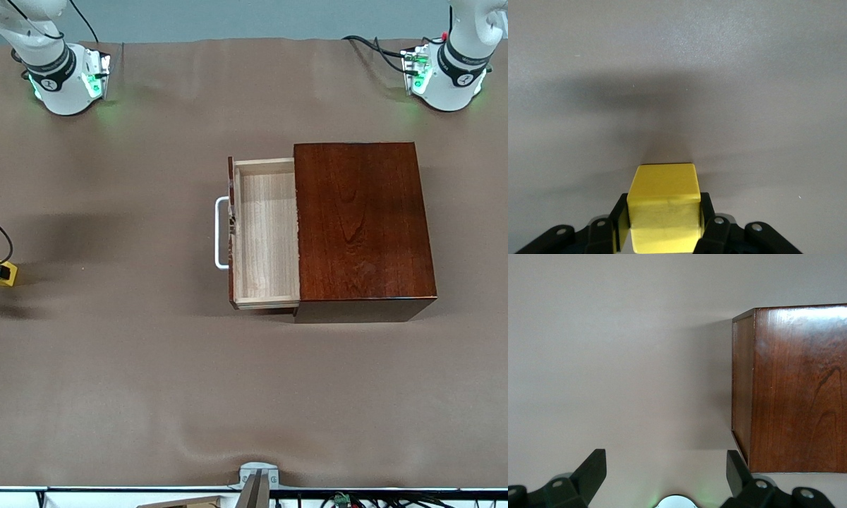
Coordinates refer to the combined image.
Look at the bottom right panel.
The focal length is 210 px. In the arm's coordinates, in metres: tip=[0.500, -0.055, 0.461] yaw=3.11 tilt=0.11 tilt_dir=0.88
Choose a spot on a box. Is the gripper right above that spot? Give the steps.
Box: at (797, 389)
Where the gripper would land: (685, 377)
Gap right in the image ≈ 0.225 m
Gap up in the image ≈ 0.004 m
Image right, in the arm's axes = (cos(yaw), sin(yaw)) = (cos(3.11), sin(3.11)) = (-1.000, 0.032)
Image up, in the arm's axes = (-sin(yaw), cos(yaw)) = (-0.032, -1.000)
Move = gap right × image right + gap up × image up = 0.225 × (-1.000, 0.032) + 0.004 × (-0.032, -1.000) = (-0.225, 0.003) m
Goal = tip + move = (0.500, -0.055) + (-0.225, 0.003) = (0.275, -0.052) m
Distance to move = √((-0.225)² + 0.003²) = 0.225 m
Lined up (within 0.02 m)? 0.225 ≥ 0.02, so no
